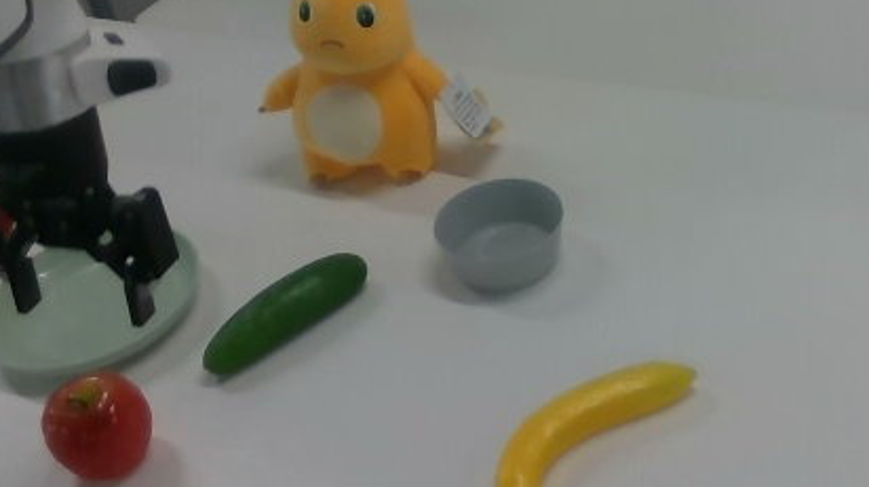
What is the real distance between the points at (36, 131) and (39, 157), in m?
0.022
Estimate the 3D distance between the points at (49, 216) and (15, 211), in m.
0.026
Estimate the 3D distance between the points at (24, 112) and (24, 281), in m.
0.175
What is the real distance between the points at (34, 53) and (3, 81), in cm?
2.5
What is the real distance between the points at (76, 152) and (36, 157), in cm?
2.6
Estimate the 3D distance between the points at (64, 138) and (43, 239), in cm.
9.8
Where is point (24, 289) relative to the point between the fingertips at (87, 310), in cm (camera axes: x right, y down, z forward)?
-4.5, -1.6, -0.3
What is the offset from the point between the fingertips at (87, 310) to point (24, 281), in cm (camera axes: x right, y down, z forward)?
-4.5, -2.2, -0.3
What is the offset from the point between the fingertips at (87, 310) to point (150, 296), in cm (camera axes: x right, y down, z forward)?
5.3, -1.4, -2.3
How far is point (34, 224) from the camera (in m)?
0.878
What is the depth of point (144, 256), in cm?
87.7
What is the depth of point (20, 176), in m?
0.838
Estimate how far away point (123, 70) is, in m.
0.844
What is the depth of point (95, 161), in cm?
86.3
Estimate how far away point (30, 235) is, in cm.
88.5
